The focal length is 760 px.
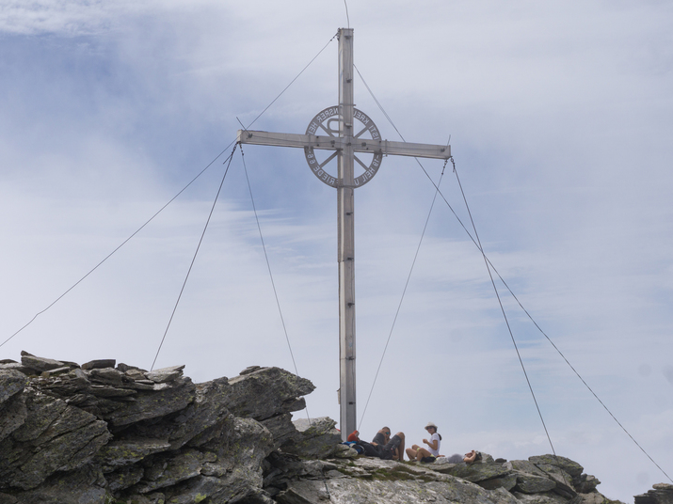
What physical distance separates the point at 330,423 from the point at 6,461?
1032 cm

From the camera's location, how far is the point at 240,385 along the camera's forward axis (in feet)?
68.4

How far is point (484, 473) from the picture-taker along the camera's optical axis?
2389 cm

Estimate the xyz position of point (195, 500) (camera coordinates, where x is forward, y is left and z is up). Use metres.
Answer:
(17.26, 3.21, -5.66)

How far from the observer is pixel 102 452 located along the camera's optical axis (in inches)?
664

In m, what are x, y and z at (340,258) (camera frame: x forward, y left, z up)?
(26.45, -0.13, -0.21)

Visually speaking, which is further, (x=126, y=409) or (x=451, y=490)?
(x=451, y=490)

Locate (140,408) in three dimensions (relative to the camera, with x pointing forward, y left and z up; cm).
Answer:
(1764, 455, -364)

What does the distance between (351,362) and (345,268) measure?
127 inches

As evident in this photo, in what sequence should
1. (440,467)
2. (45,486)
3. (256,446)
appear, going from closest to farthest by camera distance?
(45,486), (256,446), (440,467)

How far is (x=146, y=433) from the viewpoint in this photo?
1801 cm

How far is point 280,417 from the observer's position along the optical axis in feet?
70.3

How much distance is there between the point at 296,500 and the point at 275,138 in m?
12.2

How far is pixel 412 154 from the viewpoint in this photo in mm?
27779

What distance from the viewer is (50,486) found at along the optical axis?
15.9 metres

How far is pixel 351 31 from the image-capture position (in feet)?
90.1

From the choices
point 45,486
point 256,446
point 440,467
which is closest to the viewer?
point 45,486

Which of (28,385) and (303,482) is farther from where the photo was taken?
(303,482)

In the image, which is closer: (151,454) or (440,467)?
(151,454)

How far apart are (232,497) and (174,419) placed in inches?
91.8

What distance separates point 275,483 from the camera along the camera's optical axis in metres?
20.4

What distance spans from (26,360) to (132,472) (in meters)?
3.51

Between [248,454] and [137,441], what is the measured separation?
2.90 metres
